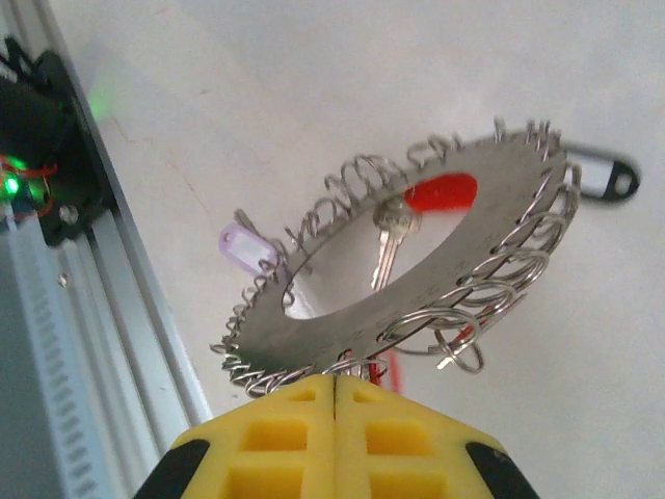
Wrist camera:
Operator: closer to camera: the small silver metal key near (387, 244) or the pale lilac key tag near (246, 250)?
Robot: small silver metal key
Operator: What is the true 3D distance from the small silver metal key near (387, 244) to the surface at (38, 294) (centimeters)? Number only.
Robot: 28.7
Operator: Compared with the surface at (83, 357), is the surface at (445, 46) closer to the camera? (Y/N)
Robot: Y
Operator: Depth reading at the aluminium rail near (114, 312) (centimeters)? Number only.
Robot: 28.7
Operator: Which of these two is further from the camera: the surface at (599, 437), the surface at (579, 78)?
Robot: surface at (579, 78)
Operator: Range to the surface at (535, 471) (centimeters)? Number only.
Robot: 16.8
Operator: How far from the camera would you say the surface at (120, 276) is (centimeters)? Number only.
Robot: 29.2
